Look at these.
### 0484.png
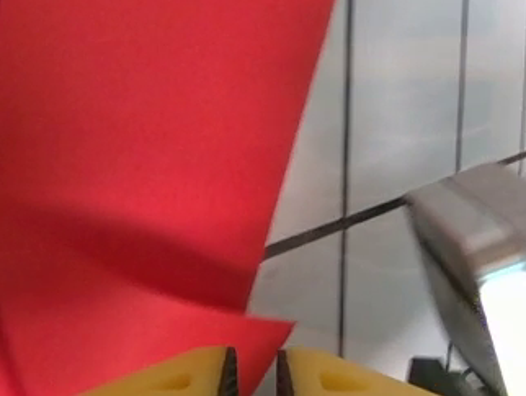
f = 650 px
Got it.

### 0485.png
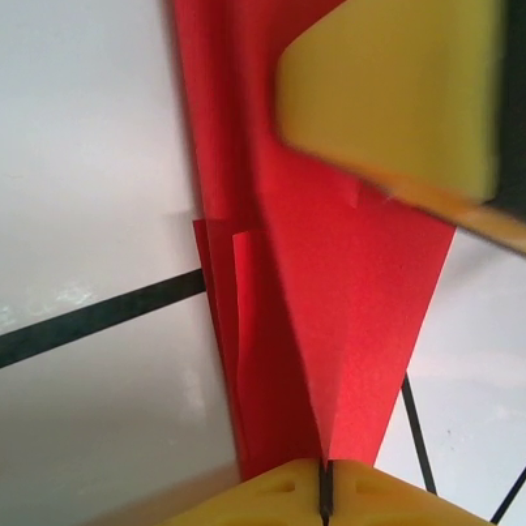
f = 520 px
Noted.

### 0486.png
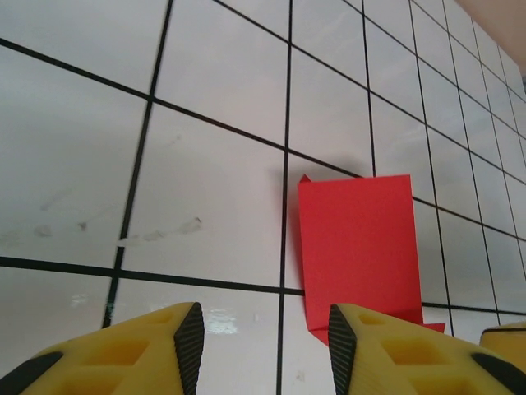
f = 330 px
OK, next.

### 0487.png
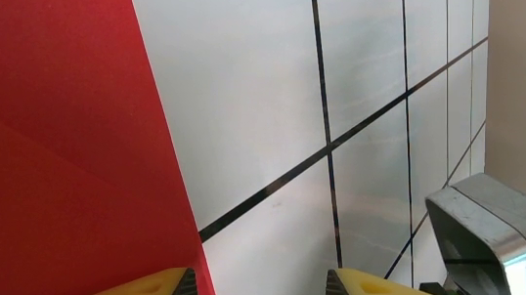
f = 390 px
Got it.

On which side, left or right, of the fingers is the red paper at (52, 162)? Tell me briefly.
Relative to my fingers, the red paper at (52, 162) is on my left.
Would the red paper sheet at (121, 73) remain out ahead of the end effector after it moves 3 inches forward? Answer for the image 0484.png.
No
